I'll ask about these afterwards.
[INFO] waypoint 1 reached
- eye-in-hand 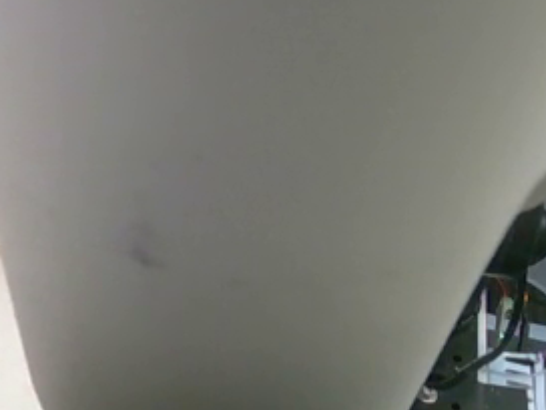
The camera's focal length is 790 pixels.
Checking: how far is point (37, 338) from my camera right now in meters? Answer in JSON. {"result_m": 0.074}
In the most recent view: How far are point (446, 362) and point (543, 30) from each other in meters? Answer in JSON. {"result_m": 0.530}
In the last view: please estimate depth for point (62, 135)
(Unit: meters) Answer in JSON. {"result_m": 0.056}
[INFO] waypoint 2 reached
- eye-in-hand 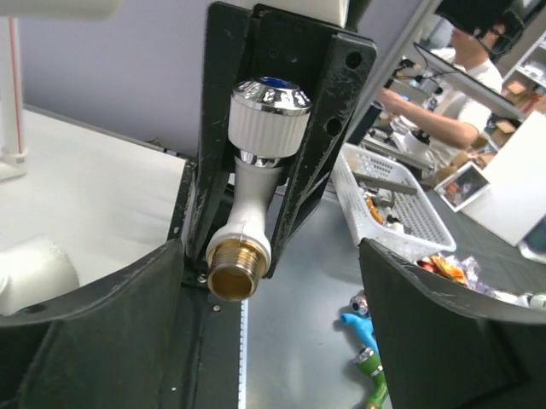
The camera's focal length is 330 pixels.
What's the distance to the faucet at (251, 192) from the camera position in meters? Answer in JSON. {"result_m": 0.169}
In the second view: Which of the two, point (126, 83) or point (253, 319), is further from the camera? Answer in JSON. {"result": "point (126, 83)"}
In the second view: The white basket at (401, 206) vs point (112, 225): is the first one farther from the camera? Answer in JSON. {"result": true}
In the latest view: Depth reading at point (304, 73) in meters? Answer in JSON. {"result_m": 0.183}
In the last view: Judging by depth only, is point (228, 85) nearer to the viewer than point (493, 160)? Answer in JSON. {"result": true}
